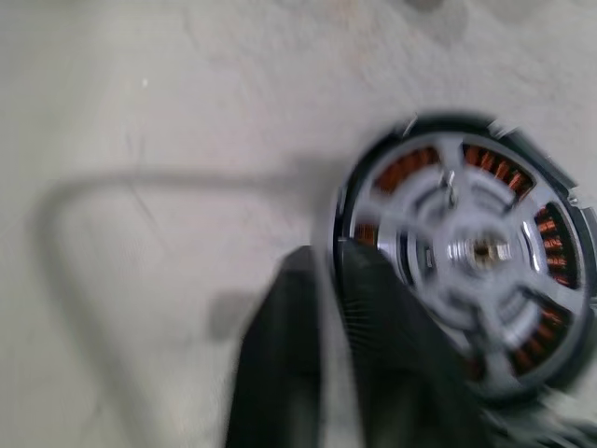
Query: how far away is the spoked rotor located at x=477, y=253 from the point at x=180, y=385
Result: 100 mm
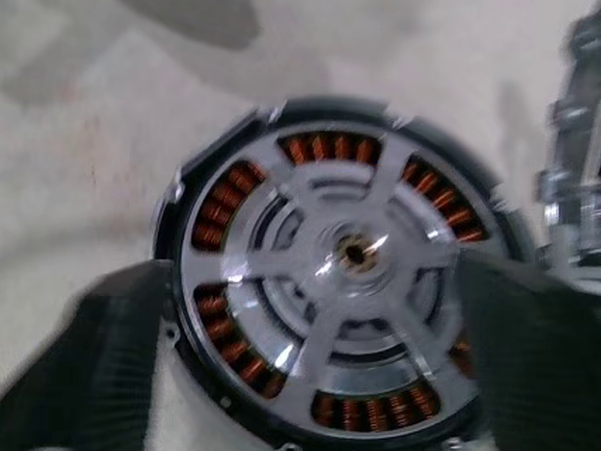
Query: how far away is the spoked rotor located at x=342, y=278 from the point at x=444, y=312
Result: 26 mm
